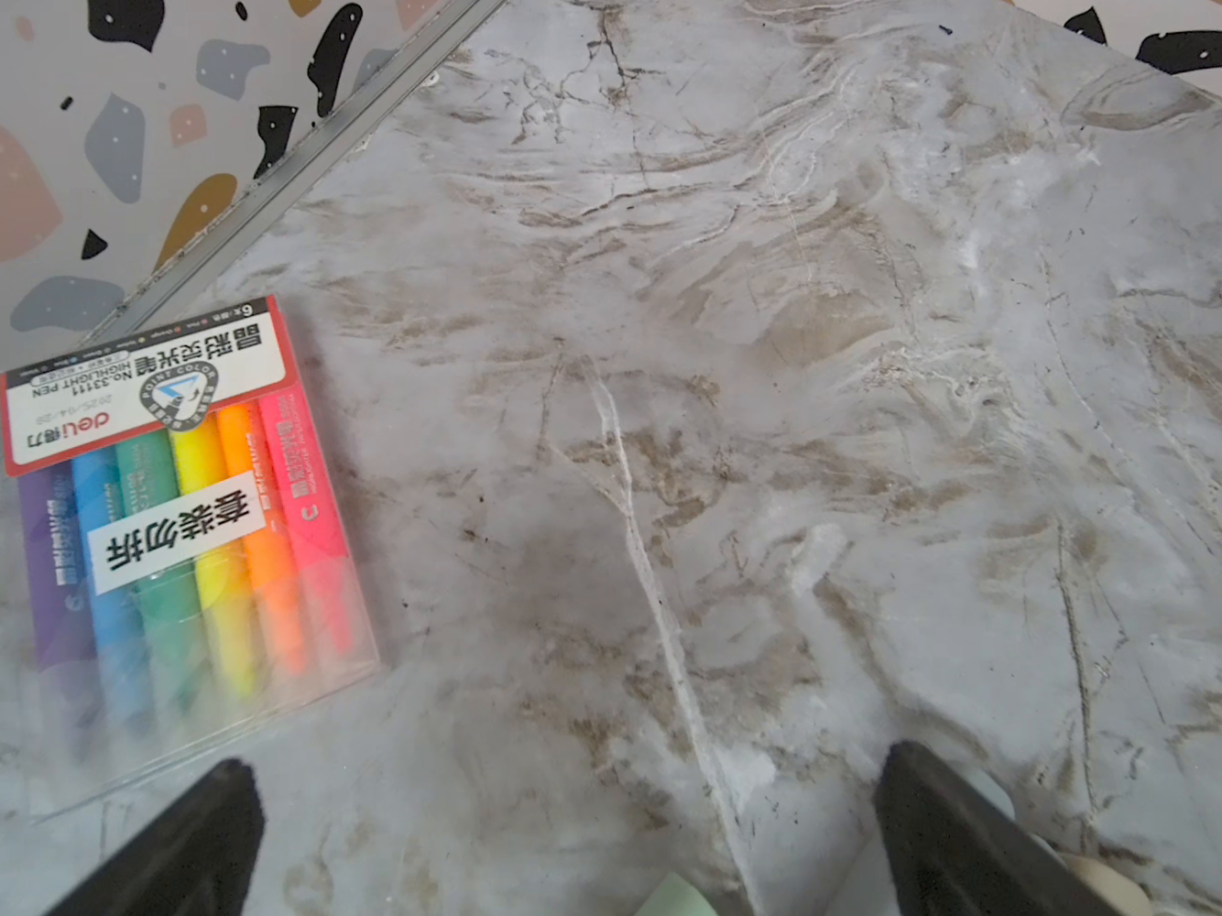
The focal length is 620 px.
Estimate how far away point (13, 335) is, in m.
0.26
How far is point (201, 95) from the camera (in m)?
0.28
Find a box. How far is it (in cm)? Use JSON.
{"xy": [191, 581], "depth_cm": 19.0}
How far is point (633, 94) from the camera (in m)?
0.30
